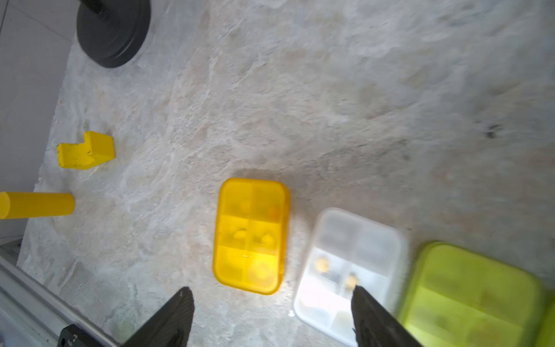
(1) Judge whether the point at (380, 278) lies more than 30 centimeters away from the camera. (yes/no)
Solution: No
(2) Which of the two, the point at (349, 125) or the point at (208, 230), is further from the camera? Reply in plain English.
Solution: Of the point at (349, 125) and the point at (208, 230), the camera is farther from the point at (208, 230).
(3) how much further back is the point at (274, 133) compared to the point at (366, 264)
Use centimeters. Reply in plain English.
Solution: Seen from the camera, the point at (274, 133) lies further off than the point at (366, 264) by about 4.9 centimeters.
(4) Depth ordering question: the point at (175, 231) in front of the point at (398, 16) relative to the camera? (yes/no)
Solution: No
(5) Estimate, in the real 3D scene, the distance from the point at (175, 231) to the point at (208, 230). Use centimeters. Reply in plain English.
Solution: As the crow flies, the point at (175, 231) to the point at (208, 230) is 4.6 centimeters.
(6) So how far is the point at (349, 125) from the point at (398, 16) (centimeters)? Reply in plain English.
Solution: The actual distance between the point at (349, 125) and the point at (398, 16) is close to 10.0 centimeters.
